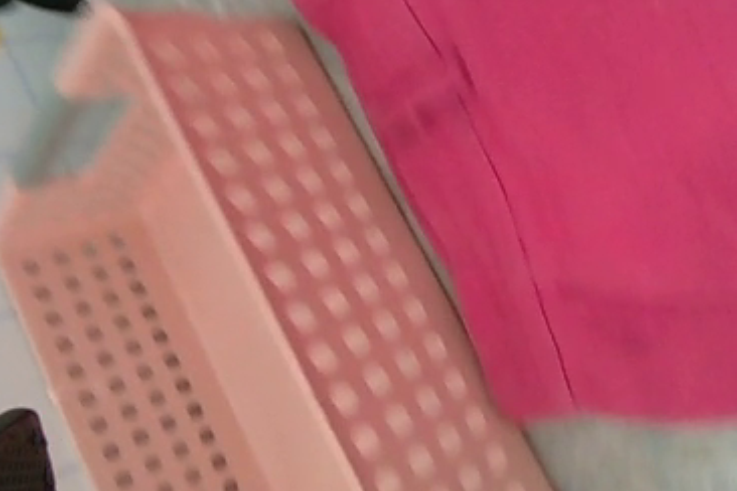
side offset from the fingertips to the pink lattice basket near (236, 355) = left by 3.9 inches
depth at the pink lattice basket = 16.5 inches
